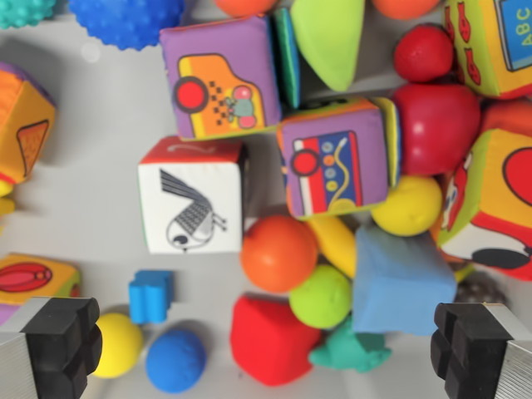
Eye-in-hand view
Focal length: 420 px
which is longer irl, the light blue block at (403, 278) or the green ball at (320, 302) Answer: light blue block
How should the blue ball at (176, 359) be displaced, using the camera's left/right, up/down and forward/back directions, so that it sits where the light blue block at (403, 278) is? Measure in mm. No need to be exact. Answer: right: 201, up: 93, back: 74
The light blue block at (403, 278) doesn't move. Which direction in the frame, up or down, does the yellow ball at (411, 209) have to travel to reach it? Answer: down
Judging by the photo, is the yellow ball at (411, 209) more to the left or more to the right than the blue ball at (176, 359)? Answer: right
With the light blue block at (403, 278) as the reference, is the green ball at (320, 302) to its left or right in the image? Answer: left
